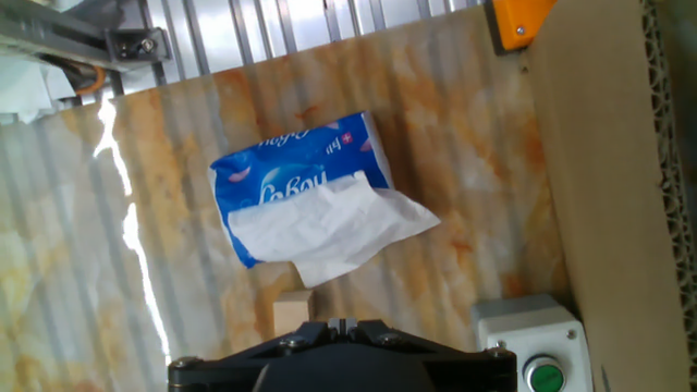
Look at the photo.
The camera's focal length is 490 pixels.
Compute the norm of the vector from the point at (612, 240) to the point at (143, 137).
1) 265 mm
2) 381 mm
2
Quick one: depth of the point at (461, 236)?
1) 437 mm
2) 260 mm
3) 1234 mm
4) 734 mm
1
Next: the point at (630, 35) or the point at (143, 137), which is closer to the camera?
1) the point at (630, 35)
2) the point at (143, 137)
1
